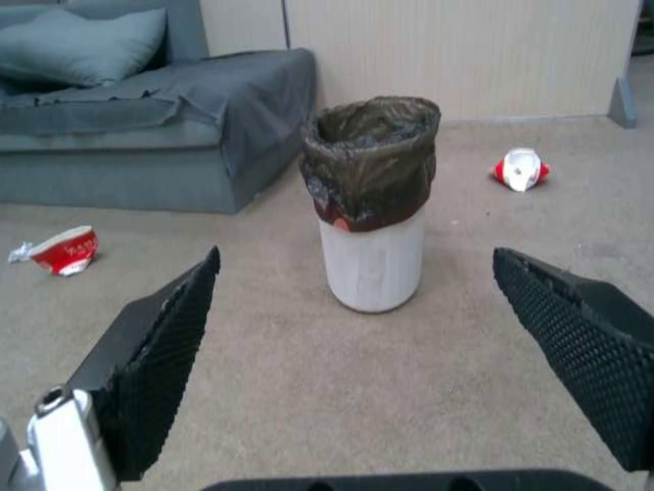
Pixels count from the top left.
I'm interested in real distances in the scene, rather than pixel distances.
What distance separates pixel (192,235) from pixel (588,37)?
approx. 5.1 feet
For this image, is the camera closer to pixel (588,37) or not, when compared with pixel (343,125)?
nope
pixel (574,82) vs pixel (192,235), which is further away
pixel (574,82)
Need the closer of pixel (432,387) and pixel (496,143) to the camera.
pixel (432,387)
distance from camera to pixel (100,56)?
approx. 4.5 feet
